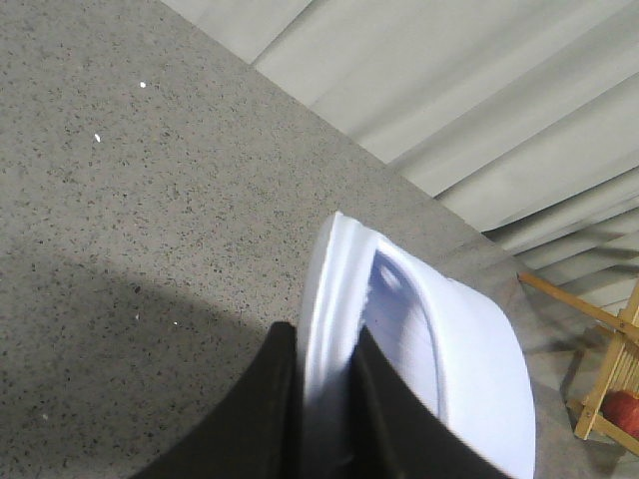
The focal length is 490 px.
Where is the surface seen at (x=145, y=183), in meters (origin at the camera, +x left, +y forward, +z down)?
(0.126, 0.355, -0.026)

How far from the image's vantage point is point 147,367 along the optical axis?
0.974 feet

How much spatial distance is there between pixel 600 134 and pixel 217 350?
63.9 cm

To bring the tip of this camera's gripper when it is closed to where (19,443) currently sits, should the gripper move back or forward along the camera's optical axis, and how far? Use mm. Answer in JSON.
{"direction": "forward", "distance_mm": 116}

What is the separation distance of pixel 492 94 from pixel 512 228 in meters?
0.408

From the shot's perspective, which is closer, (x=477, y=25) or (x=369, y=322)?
(x=369, y=322)

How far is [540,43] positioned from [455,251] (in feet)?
1.048

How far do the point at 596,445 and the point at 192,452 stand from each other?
0.986 meters

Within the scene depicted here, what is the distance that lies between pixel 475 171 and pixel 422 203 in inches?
4.34

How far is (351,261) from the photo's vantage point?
118mm

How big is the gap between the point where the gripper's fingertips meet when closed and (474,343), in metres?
0.046

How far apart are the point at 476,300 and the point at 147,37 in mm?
383

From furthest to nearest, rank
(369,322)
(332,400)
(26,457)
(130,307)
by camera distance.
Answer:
(130,307), (26,457), (369,322), (332,400)

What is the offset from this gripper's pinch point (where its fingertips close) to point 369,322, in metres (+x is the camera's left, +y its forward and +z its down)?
(-0.016, 0.035, -0.001)

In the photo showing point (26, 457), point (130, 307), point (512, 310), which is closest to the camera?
point (26, 457)

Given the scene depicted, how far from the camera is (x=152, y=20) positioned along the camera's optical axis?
0.441 metres

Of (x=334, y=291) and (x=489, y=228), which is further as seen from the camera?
(x=489, y=228)

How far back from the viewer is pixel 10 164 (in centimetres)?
28.7

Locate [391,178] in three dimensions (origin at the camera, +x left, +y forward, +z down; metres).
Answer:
(-0.101, 0.691, -0.059)

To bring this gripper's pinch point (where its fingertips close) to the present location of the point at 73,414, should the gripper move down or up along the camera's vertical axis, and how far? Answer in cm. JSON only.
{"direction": "down", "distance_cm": 6.7}

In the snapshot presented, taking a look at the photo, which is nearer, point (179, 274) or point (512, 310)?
point (179, 274)

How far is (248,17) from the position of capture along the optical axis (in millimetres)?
496

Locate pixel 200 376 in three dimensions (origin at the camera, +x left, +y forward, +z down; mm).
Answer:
(78, 321, 102)

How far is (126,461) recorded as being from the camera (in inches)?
10.45

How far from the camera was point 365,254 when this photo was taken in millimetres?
122

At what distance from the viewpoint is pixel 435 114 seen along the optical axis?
0.627m

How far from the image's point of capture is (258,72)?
0.542 meters
